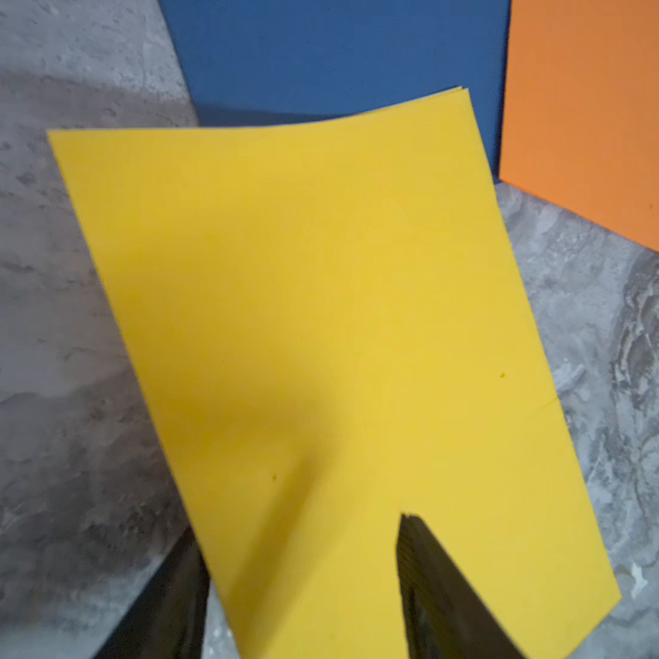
Input: Gripper-frame vertical error to the yellow document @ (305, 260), in cm? Answer in a sentence.
Output: Looking through the wrist camera, the vertical separation between the gripper's forward line and the yellow document is 4.6 centimetres up.
Input: Along the approach vector, what's the offset from the TCP to the yellow document, in cm? Answer in a sentence.
Output: The yellow document lies ahead of the gripper tips, along the gripper axis, by 4.9 centimetres.
